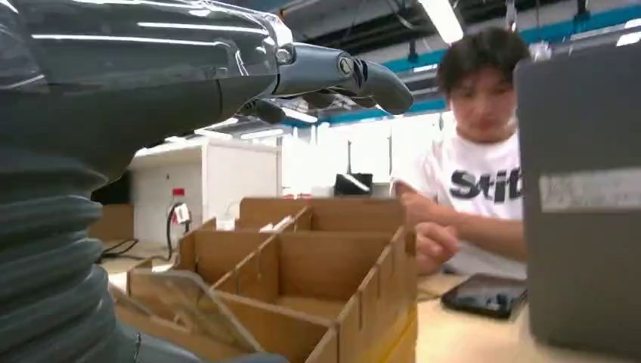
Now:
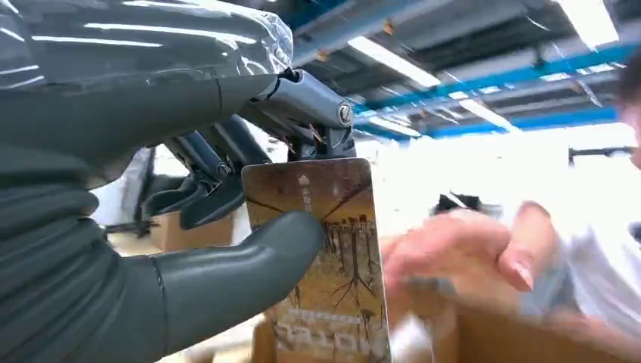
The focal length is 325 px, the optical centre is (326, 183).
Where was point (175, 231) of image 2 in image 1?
hidden
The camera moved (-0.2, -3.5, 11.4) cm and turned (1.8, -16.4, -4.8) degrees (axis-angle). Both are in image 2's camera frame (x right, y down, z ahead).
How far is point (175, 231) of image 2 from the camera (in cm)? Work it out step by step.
Same point in image 1: hidden, so can't triangulate
Depth by eye: about 100.8 cm
